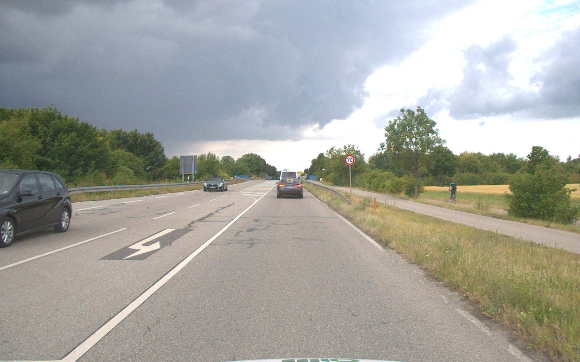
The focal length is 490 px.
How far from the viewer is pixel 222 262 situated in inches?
345

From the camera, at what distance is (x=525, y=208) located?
64.3ft

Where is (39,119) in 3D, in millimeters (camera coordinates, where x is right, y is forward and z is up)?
(-21238, 40519, 4615)

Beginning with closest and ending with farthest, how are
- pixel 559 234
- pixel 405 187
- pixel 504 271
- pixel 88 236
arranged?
pixel 504 271 < pixel 88 236 < pixel 559 234 < pixel 405 187

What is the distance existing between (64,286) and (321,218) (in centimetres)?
1180

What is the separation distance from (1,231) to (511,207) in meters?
19.0

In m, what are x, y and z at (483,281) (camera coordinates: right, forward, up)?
(2.44, 6.31, -1.28)

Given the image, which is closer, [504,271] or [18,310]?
[18,310]

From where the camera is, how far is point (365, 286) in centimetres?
686

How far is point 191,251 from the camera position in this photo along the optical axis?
32.2 feet

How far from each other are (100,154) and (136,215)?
2637cm

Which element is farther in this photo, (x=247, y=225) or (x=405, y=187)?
(x=405, y=187)

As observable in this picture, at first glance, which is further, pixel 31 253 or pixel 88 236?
pixel 88 236

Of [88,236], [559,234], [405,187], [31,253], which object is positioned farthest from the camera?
[405,187]

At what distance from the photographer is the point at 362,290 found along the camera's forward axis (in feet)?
21.8

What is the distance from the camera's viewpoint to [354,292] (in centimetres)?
652

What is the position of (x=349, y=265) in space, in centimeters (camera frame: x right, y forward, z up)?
(97, 855, -146)

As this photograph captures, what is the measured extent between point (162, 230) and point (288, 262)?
5852 millimetres

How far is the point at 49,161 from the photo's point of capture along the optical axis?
3843 cm

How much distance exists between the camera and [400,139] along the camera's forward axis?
3690 cm

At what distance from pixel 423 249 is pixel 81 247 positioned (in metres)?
6.89

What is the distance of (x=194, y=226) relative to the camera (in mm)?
14660

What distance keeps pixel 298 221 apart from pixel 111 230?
20.0ft
